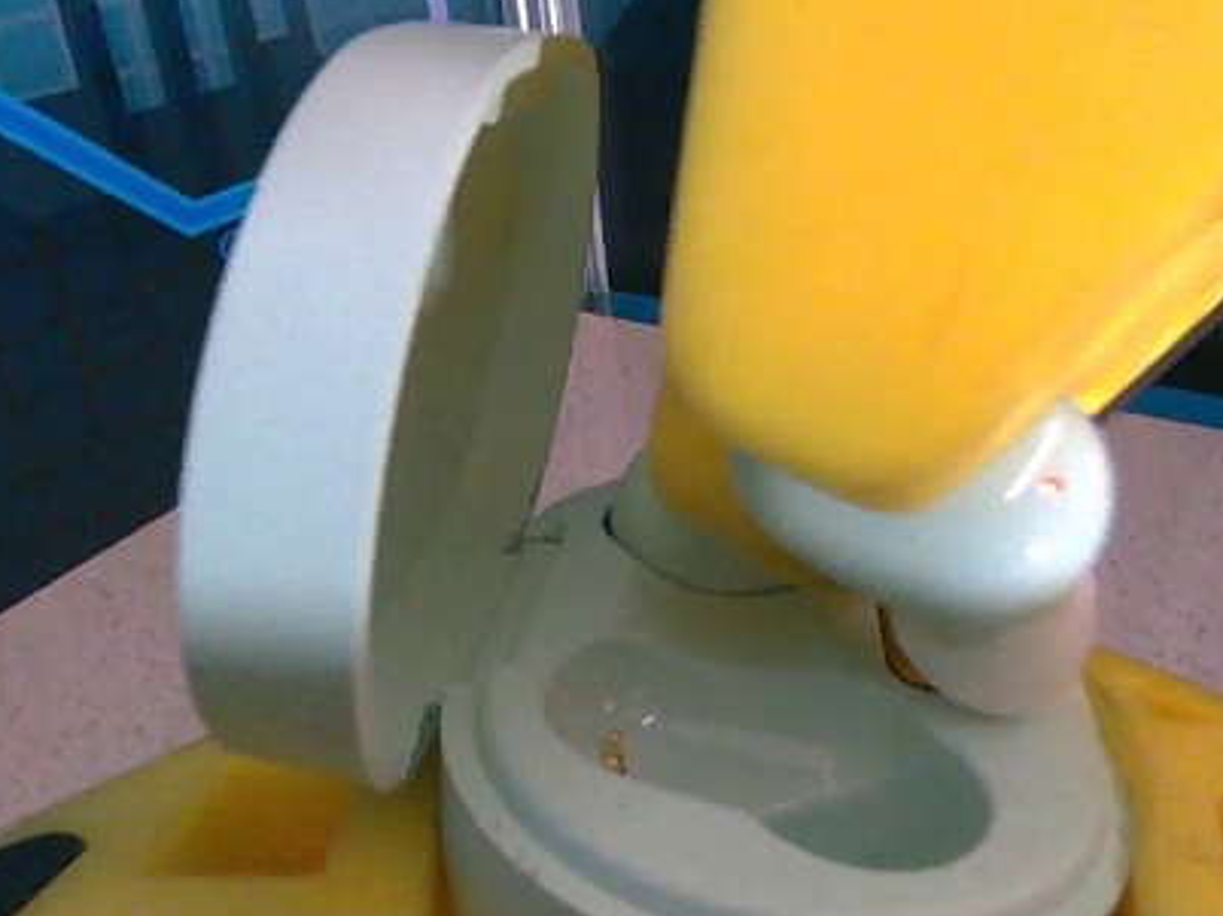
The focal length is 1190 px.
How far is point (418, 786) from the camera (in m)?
0.066
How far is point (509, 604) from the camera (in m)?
0.072
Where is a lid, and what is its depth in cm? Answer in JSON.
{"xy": [387, 351], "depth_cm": 4.9}
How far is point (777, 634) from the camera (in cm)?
7.1
